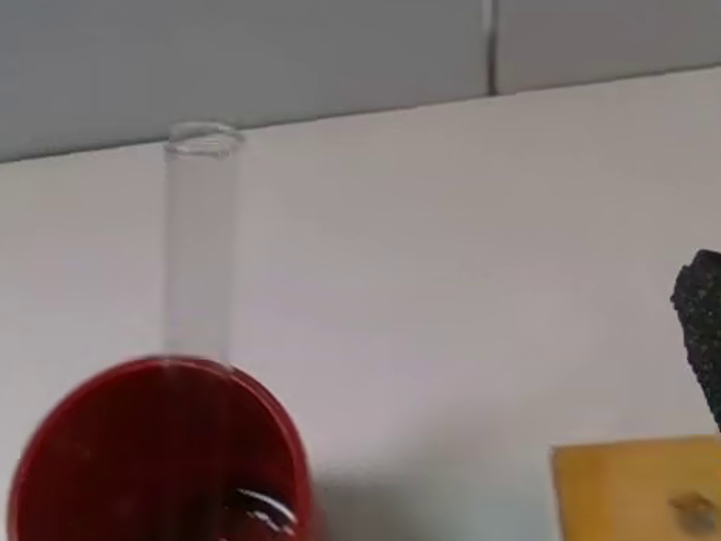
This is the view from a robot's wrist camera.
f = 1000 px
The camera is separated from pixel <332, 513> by 34.6 cm.
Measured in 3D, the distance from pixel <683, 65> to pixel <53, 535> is 30.7 cm.
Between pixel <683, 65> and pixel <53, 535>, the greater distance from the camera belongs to pixel <683, 65>.
